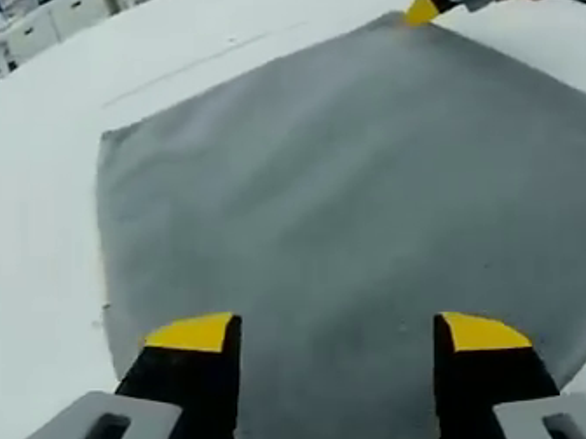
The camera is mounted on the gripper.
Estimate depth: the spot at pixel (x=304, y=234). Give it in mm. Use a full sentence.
The spot at pixel (x=304, y=234) sits 209 mm from the camera.
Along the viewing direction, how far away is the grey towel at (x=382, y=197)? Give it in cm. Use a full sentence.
The camera is separated from the grey towel at (x=382, y=197) by 21.4 cm.
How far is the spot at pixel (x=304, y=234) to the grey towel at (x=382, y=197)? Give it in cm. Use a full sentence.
Measured in 3D, the distance from the spot at pixel (x=304, y=234) to the grey towel at (x=382, y=197) is 5.1 cm.
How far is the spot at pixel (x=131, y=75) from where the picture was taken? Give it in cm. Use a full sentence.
Seen from the camera, the spot at pixel (x=131, y=75) lies at a depth of 44.0 cm.
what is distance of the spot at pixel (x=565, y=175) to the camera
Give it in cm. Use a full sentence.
The spot at pixel (x=565, y=175) sits 18.7 cm from the camera.
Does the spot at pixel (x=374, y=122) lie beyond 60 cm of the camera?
no
